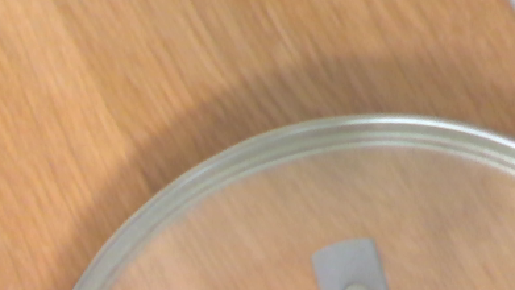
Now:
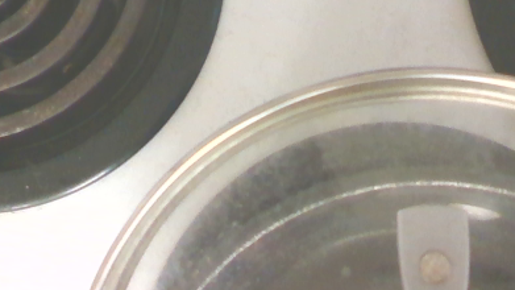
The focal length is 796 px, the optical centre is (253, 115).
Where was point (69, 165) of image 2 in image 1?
out of view
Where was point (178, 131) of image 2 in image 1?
out of view
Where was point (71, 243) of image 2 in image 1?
out of view
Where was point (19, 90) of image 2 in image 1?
out of view
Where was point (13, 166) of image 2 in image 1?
out of view
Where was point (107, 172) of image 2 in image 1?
out of view
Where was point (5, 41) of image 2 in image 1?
out of view
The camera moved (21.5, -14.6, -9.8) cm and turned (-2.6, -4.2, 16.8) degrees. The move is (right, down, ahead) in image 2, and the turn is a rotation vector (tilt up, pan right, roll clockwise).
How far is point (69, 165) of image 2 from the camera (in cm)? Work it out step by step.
Match in image 1: out of view, so can't triangulate
Estimated depth: about 30.2 cm
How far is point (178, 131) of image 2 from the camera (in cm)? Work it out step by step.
Match in image 1: out of view, so can't triangulate
Estimated depth: about 30.4 cm
